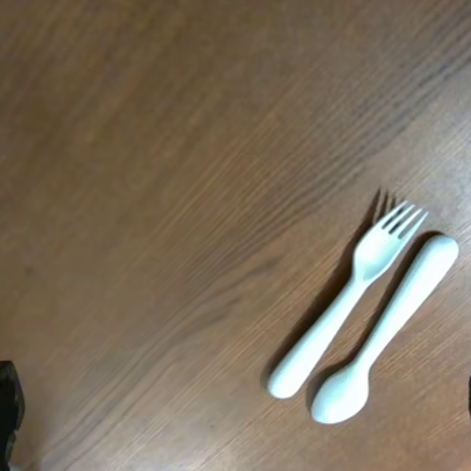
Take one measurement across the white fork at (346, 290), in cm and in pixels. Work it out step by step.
True span ≈ 15.6 cm
Edges: (271, 392), (411, 204)
Span in pixels = √((411 − 271)² + (392 − 204)²) = 234 px
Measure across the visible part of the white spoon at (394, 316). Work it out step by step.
True span ≈ 15.5 cm
Edges: (324, 423), (448, 237)
Span in pixels = √((448 − 324)² + (423 − 237)²) = 224 px
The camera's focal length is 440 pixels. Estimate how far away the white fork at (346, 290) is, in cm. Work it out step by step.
Depth = focal length × true span / span in pixels = 440 × 15.6 / 234 = 29.3 cm
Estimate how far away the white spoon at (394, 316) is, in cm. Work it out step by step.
Depth = focal length × true span / span in pixels = 440 × 15.5 / 224 = 30.4 cm
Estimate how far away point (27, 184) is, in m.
0.267
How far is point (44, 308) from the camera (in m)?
0.294
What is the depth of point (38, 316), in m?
0.296
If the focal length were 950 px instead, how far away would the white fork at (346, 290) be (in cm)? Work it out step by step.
Depth = focal length × true span / span in pixels = 950 × 15.6 / 234 = 63.3 cm
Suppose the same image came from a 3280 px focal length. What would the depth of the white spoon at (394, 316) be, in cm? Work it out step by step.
Depth = focal length × true span / span in pixels = 3280 × 15.5 / 224 = 227.0 cm
